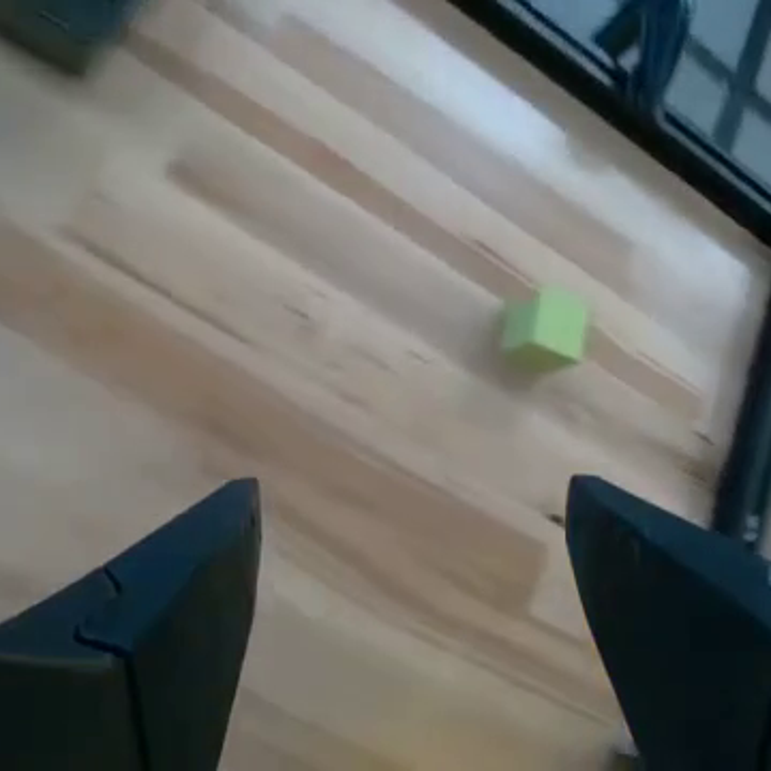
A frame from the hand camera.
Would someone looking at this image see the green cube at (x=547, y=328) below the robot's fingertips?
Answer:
no
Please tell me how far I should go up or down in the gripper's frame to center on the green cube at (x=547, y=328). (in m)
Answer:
0.034 meters down
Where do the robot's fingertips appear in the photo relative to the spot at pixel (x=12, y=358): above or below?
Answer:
below
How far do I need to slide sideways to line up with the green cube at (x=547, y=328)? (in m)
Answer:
0.080 meters right
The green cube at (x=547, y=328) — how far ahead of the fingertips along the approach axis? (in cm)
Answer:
22.3 centimeters
